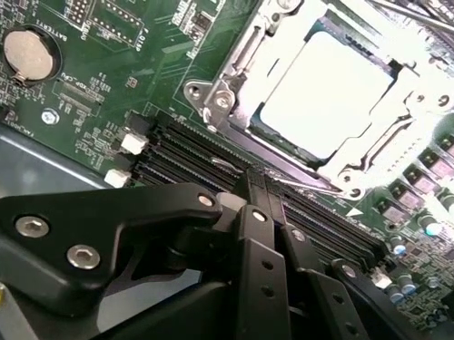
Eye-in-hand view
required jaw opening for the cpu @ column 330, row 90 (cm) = 4
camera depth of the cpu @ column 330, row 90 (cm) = 15
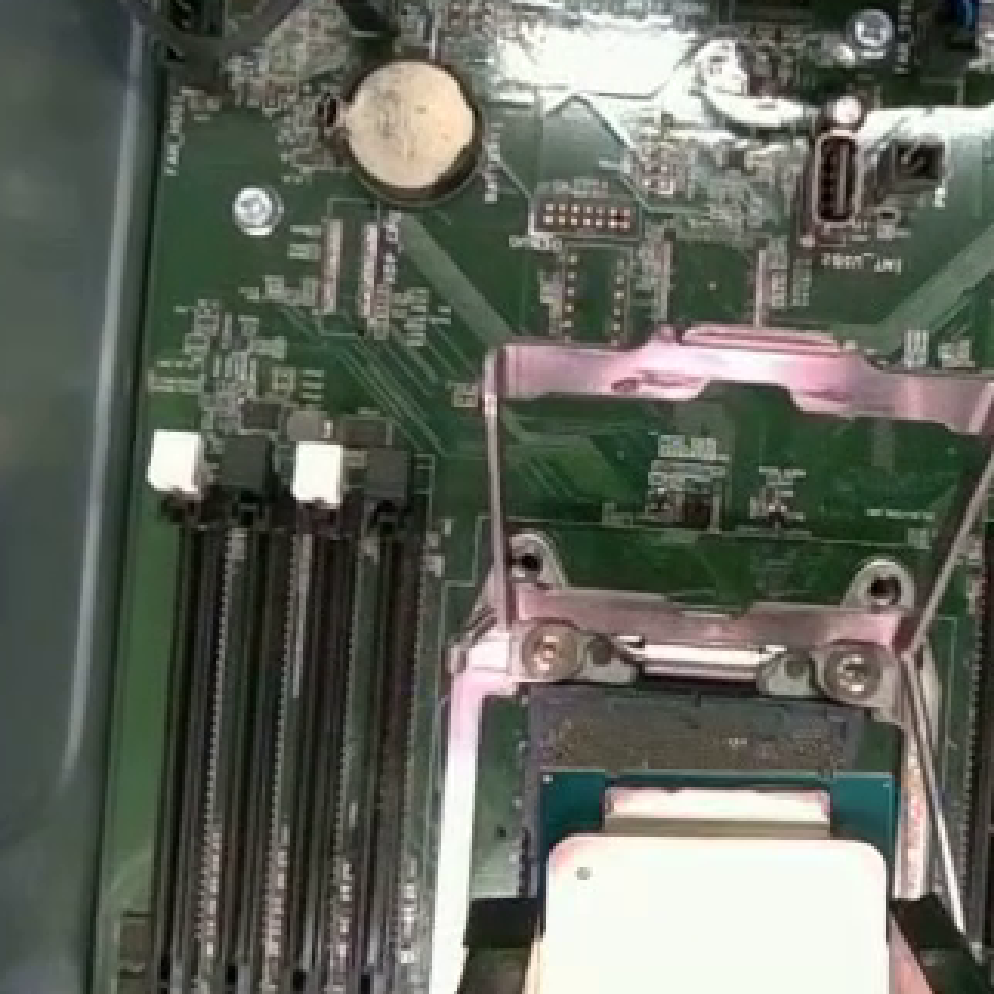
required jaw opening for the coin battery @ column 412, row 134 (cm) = 2
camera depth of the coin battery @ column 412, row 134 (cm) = 19
